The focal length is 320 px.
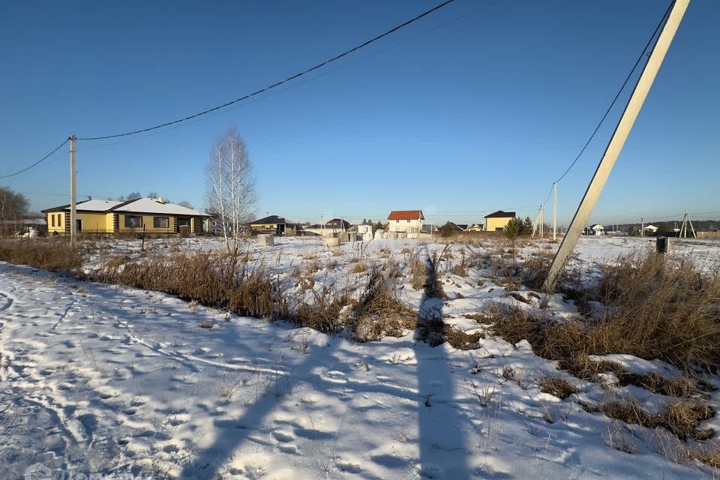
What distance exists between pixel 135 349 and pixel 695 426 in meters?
5.64

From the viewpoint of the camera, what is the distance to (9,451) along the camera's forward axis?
2.08 m

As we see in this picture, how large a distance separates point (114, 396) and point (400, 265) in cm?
629

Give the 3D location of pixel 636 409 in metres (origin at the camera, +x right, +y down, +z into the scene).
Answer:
(2.42, 1.49, 2.79)

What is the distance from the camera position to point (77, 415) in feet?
8.31

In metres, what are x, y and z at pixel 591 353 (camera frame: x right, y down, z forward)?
(2.72, 1.33, 3.74)

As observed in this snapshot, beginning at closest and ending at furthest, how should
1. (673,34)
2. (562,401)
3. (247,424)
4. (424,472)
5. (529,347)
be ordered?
(424,472)
(247,424)
(562,401)
(529,347)
(673,34)

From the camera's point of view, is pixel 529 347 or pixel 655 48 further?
pixel 655 48

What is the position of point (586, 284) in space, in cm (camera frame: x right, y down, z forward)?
(440, 86, 617)

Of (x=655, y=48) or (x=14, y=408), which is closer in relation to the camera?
(x=14, y=408)

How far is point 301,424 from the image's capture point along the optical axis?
8.28ft

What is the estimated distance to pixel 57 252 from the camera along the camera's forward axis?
10.8 metres

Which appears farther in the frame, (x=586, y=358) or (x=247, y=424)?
(x=586, y=358)

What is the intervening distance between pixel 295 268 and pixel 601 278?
257 inches

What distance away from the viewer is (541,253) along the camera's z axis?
11.0 metres

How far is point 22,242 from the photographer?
12.5 m

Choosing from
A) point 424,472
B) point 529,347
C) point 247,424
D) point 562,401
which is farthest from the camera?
point 529,347

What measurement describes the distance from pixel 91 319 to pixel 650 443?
6.83 meters

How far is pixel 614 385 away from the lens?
3189 mm

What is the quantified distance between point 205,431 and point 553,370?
3.50m

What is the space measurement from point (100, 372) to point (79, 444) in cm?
125

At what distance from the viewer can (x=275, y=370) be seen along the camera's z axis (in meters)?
3.46

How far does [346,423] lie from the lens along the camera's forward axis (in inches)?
101
